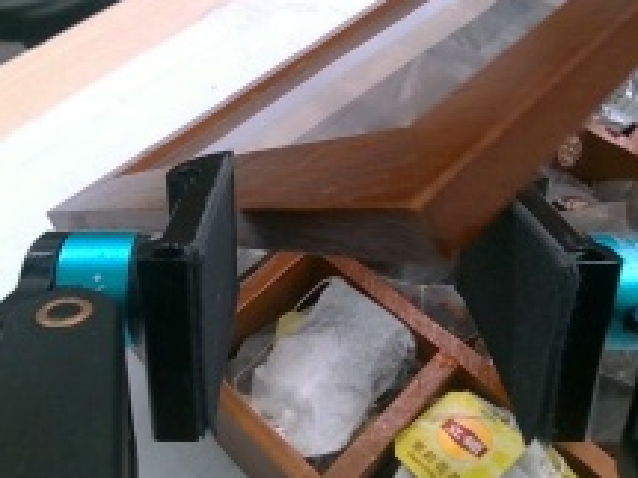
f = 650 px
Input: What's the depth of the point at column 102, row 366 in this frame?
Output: It's about 62mm away.
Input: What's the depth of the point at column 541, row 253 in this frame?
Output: It's about 83mm away.
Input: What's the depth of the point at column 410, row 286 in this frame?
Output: It's about 228mm away.
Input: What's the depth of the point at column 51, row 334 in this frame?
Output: It's about 67mm away.
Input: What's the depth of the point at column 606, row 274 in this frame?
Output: It's about 78mm away.
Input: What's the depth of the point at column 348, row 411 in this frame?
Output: It's about 200mm away.
